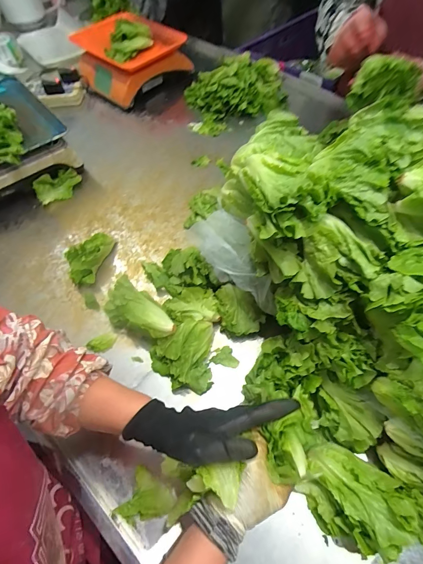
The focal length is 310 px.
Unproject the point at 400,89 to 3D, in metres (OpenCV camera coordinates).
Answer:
(0.312, -0.317, 0.513)

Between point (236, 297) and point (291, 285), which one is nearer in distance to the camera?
point (291, 285)

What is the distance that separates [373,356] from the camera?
1.289ft

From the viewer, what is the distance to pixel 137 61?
0.802m

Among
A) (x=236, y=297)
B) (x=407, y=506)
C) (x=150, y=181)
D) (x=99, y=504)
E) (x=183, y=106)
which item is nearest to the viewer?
(x=407, y=506)

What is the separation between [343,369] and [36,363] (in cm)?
36.9

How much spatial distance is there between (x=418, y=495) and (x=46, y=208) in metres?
0.837

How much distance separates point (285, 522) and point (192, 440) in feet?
0.750

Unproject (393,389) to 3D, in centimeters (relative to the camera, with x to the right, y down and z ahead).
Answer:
(21.3, 12.5, 36.4)

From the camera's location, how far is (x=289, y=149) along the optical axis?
44.8 centimetres

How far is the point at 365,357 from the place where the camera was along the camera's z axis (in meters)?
0.395

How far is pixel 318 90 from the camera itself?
2.942ft

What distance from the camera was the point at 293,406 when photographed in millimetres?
350

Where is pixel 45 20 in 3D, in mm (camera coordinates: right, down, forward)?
(-584, -920, 1096)

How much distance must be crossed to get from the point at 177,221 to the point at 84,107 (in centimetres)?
53.7

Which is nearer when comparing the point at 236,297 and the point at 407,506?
the point at 407,506

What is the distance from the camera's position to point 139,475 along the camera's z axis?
0.435 m

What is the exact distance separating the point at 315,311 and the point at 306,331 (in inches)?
1.21

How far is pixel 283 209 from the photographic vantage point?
38.1 centimetres

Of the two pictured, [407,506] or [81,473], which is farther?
[81,473]

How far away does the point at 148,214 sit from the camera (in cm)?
69.5

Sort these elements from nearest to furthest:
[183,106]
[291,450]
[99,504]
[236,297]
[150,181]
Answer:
[291,450] < [99,504] < [236,297] < [150,181] < [183,106]

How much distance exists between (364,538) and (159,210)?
64.9 cm
